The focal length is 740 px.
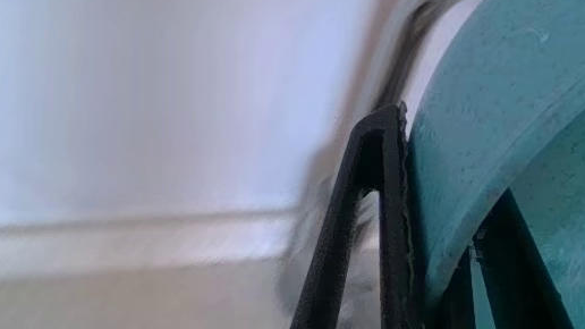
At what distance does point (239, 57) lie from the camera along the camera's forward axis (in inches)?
18.34

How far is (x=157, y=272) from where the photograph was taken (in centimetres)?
56.3

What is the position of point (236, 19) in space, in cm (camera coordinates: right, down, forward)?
(-3.3, -8.6, 44.7)

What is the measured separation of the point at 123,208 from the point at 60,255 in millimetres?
58

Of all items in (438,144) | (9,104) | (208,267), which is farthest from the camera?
(208,267)

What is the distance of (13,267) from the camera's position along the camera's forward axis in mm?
526

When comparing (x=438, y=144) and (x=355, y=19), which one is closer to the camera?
(x=438, y=144)

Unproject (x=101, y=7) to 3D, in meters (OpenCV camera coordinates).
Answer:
(-0.105, -0.087, 0.417)

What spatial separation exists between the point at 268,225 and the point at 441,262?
485 mm

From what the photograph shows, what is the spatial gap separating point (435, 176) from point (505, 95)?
0.050 ft

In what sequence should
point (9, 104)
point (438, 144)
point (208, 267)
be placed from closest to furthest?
point (438, 144)
point (9, 104)
point (208, 267)

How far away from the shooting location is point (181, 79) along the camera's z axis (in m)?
0.464

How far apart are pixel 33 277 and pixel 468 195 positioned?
1.638 ft

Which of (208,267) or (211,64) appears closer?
(211,64)

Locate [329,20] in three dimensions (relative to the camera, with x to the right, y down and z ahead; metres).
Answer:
(0.024, -0.090, 0.466)

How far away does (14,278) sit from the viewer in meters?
0.533

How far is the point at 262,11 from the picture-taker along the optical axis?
448 millimetres

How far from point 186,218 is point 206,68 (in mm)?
130

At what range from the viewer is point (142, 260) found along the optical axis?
55.6 cm

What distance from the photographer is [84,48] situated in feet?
1.416

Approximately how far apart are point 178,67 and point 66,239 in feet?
0.516

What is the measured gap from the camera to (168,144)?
1.628 feet
